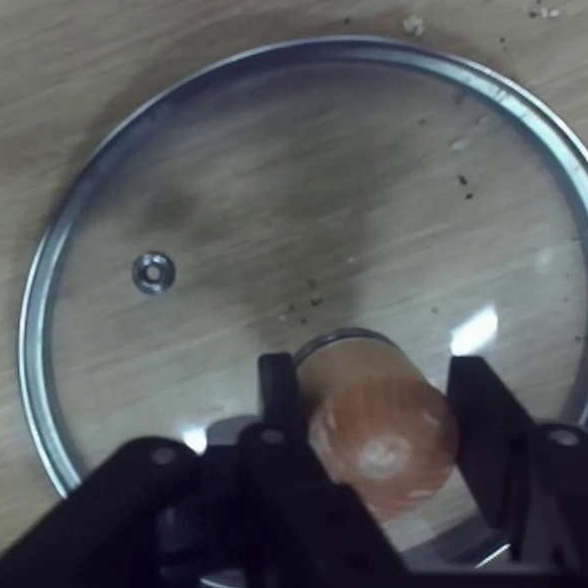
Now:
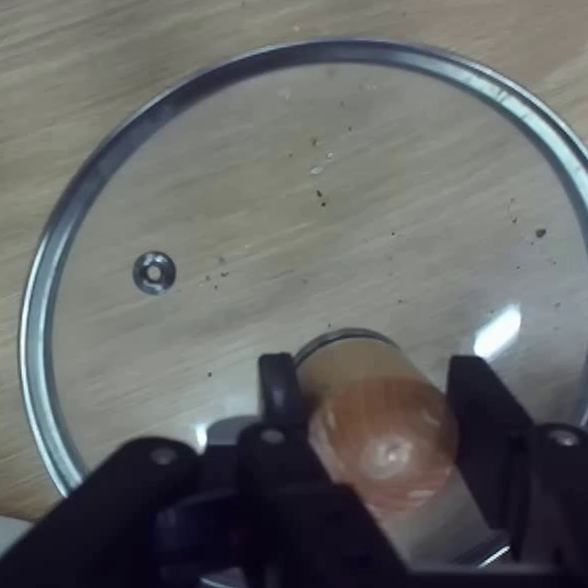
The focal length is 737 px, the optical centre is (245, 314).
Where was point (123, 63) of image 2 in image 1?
out of view
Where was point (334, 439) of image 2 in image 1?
moved
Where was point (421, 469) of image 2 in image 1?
moved
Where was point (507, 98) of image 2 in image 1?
moved
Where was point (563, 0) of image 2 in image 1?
out of view
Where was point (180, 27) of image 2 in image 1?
out of view
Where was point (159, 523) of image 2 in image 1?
on the gripper
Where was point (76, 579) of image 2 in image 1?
on the gripper
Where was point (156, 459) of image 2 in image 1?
on the gripper
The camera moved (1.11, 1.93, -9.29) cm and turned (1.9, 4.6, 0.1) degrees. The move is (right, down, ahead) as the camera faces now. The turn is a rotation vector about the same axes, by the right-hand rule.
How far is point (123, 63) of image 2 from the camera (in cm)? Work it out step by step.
Same point in image 1: out of view, so can't triangulate
Estimated depth ≈ 26.5 cm
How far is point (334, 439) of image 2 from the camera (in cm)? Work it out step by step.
Same point in image 1: it moved, so can't triangulate
Estimated depth ≈ 15.0 cm
